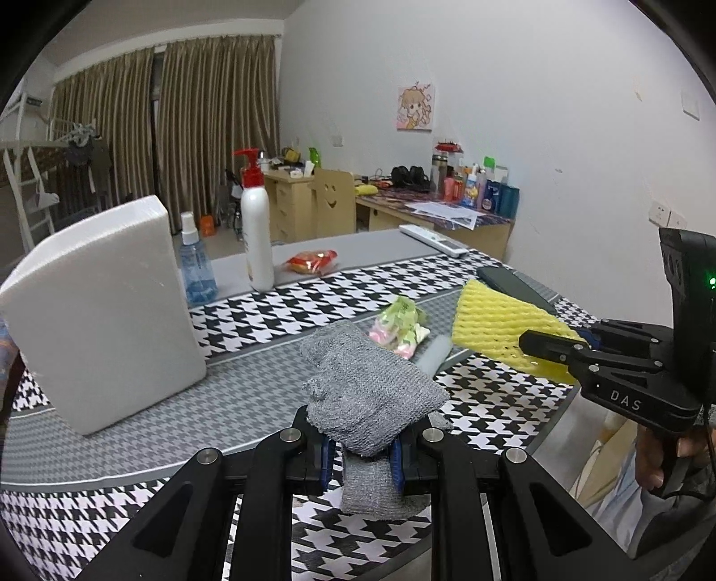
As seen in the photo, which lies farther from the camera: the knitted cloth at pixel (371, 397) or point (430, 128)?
Point (430, 128) is the more distant one.
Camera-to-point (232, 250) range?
Looks like 2.44 metres.
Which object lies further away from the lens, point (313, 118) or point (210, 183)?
Looks like point (210, 183).
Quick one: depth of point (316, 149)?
Estimated at 2.34 metres.
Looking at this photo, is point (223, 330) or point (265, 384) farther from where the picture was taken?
That's point (223, 330).
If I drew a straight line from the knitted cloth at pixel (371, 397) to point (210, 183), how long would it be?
That's roughly 3.82 metres.
